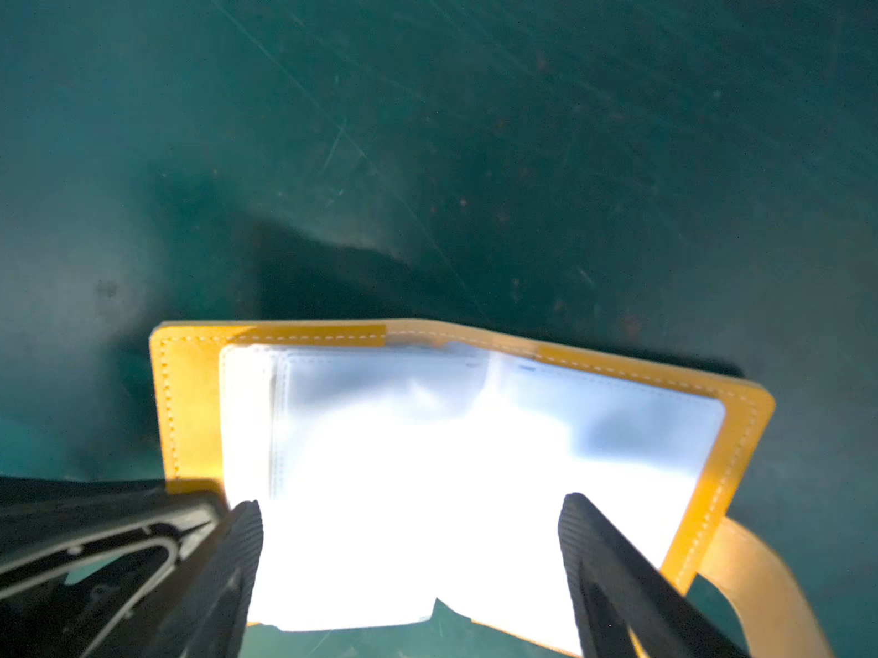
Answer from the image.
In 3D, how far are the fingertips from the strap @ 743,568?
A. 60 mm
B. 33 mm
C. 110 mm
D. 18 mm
C
